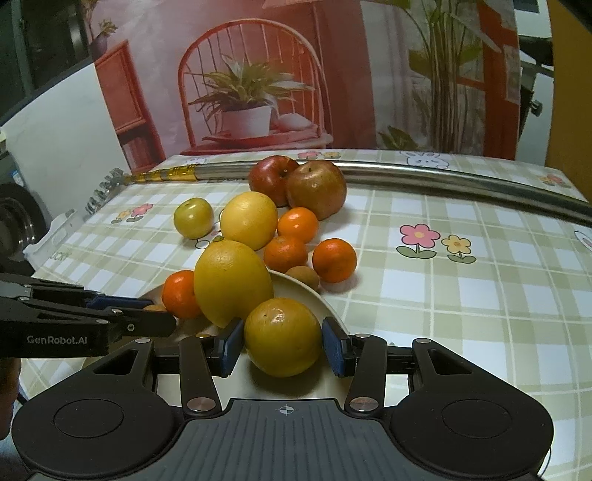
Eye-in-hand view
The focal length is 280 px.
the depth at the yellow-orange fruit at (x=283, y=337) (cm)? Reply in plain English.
The yellow-orange fruit at (x=283, y=337) is at a depth of 13 centimetres.

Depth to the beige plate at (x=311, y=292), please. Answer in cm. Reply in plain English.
The estimated depth of the beige plate at (x=311, y=292) from the camera is 18 centimetres.

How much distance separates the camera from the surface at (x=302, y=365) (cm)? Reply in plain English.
From the lens, the surface at (x=302, y=365) is about 13 centimetres away.

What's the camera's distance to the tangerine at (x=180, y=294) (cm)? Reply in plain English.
The tangerine at (x=180, y=294) is at a depth of 19 centimetres.

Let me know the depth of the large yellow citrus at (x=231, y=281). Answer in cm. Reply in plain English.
In camera coordinates, the large yellow citrus at (x=231, y=281) has a depth of 16 centimetres.

